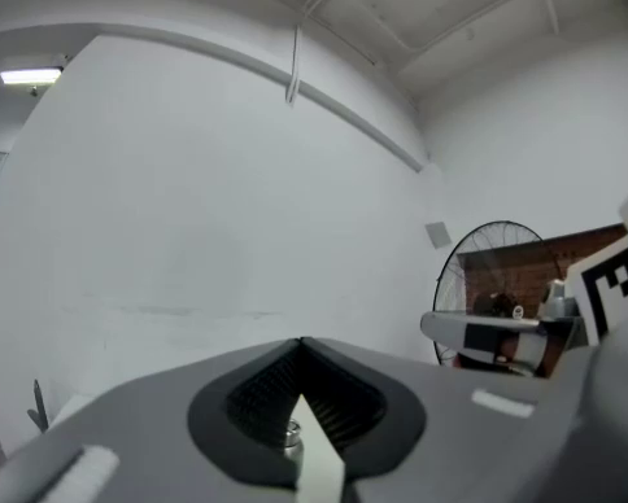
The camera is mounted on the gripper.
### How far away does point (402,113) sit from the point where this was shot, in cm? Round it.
149 cm, roughly.

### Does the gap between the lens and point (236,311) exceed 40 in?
no

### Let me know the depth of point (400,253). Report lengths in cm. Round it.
Point (400,253) sits about 113 cm away.

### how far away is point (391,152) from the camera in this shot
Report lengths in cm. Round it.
Close to 130 cm.

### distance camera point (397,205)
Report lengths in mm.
Roughly 1199 mm from the viewpoint.

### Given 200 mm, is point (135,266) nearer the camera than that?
no

